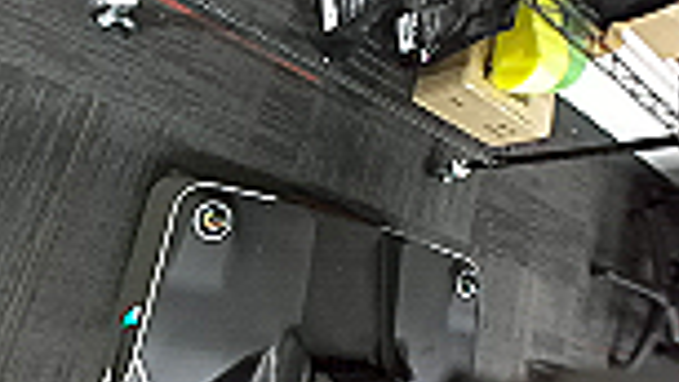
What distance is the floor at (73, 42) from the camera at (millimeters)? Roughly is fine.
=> Around 712 mm
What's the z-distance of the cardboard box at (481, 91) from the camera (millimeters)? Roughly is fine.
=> Around 778 mm
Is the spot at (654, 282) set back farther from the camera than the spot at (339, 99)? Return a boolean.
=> True
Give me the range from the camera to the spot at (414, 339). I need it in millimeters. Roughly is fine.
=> Around 728 mm
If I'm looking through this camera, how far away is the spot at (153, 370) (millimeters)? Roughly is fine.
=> Around 484 mm
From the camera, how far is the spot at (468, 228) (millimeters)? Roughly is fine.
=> Around 1250 mm
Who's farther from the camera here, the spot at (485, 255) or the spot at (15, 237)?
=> The spot at (485, 255)
